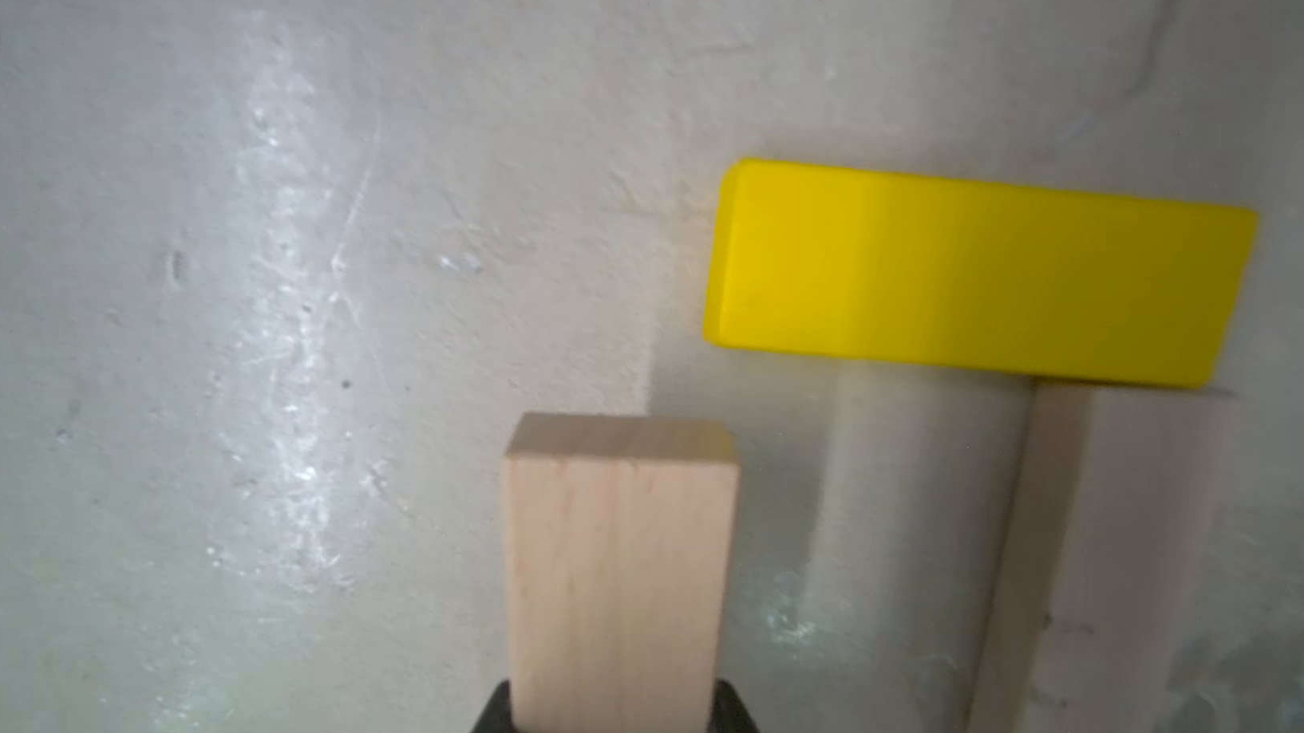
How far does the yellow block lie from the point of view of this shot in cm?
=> Measured from the camera, the yellow block is 9.3 centimetres away.
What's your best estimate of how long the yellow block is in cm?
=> The longest measurement of the yellow block is around 9.3 centimetres.
